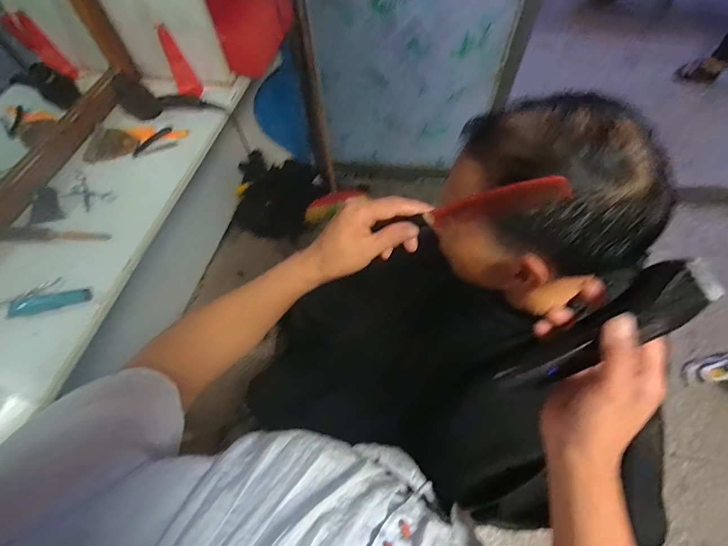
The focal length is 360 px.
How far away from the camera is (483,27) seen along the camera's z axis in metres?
1.24

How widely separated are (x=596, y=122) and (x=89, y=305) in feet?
2.91

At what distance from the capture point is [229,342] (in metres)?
0.37

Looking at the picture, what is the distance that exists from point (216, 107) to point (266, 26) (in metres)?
0.28

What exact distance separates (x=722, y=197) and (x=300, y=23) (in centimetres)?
204.4

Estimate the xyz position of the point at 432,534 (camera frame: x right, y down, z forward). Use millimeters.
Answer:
(49, 186, 255)

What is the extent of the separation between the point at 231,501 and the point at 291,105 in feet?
5.24

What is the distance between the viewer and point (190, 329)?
0.36 metres

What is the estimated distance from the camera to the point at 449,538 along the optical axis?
0.26 m

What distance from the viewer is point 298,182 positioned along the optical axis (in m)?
1.85

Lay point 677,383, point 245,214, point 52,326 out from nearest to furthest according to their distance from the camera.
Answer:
point 52,326 → point 677,383 → point 245,214

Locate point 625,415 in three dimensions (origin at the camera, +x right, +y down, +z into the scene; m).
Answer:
(0.185, 0.101, 0.253)

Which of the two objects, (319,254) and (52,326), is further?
(52,326)

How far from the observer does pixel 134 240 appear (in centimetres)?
83.9

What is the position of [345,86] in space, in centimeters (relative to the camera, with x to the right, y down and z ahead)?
(-8.1, -79.5, 152.6)

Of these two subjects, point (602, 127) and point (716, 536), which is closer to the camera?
point (602, 127)

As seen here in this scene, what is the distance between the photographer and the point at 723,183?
1791mm

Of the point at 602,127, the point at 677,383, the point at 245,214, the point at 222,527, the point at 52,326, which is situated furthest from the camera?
the point at 245,214

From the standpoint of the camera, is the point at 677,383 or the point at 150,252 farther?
the point at 150,252

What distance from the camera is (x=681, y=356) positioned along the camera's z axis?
1.35 metres

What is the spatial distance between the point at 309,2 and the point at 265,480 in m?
1.46

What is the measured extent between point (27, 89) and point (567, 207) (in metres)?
1.34

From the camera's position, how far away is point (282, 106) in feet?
5.08
